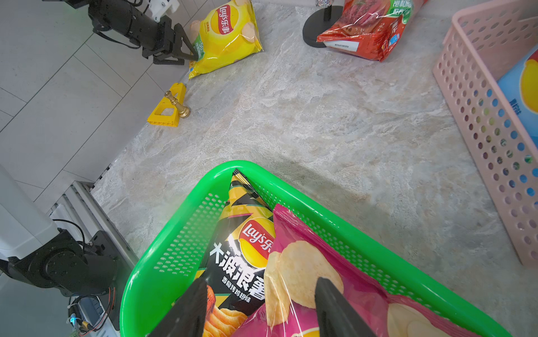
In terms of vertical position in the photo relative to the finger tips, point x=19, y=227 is further up.
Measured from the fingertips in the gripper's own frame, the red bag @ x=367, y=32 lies 18.5 cm to the right, 15.5 cm up and 34.6 cm forward.
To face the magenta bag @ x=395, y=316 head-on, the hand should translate 10.6 cm to the right and 6.9 cm down.
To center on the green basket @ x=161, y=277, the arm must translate left.
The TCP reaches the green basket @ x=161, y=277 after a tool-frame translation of 15.1 cm to the left, 16.2 cm down and 12.7 cm forward.
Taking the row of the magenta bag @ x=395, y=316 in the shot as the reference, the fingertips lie above it.
